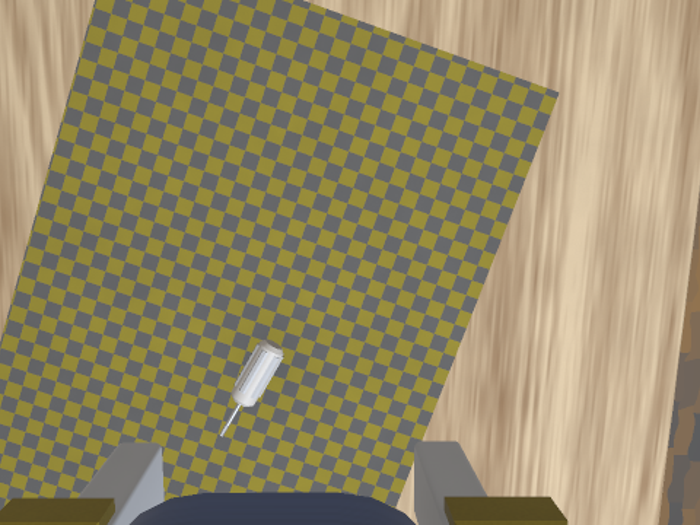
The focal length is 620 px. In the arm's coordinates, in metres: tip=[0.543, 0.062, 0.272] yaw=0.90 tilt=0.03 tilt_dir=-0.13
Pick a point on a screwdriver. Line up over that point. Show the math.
Screwdriver: at (255, 376)
Going straight down, the gripper lands at: (302, 285)
Gap right in the picture ~ -0.034 m
Gap up in the picture ~ -0.063 m
Picture right, in the arm's axes = (cos(yaw), sin(yaw)) = (cos(0.90), sin(0.90)) = (0.622, 0.783)
Picture up, in the arm's axes = (-sin(yaw), cos(yaw)) = (-0.783, 0.622)
Move = gap right * picture right + gap up * picture up = -0.034 * (0.622, 0.783) + (-0.063) * (-0.783, 0.622) = (0.028, -0.066) m
Target = tip + move = (0.543, 0.062) + (0.028, -0.066) = (0.571, -0.004) m
Length of the move = sqrt(0.028**2 + (-0.066)**2) = 0.072 m
Lined up already (within 0.02 m)? 0.072 >= 0.02, so no
